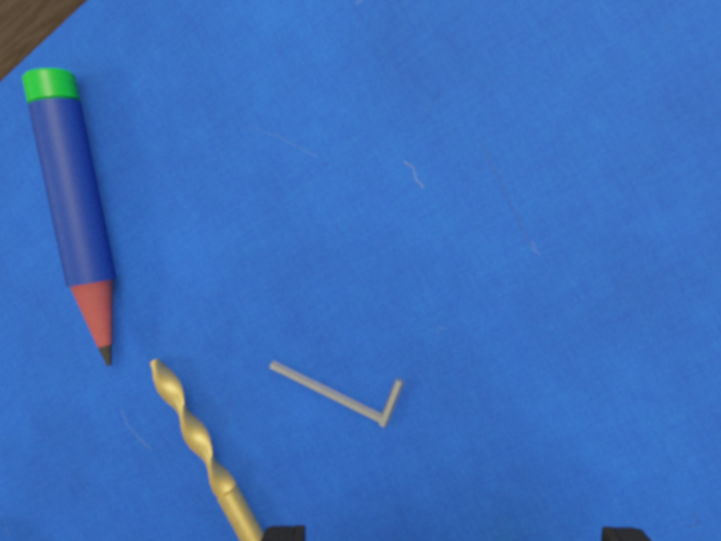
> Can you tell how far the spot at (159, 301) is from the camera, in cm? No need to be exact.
22 centimetres.
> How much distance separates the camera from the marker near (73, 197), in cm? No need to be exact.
21 centimetres.
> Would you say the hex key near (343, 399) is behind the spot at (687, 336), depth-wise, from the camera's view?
Yep.
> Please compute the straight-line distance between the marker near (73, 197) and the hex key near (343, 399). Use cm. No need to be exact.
12 centimetres.
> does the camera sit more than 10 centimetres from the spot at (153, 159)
Yep.
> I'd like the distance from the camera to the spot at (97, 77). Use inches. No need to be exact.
9 inches.
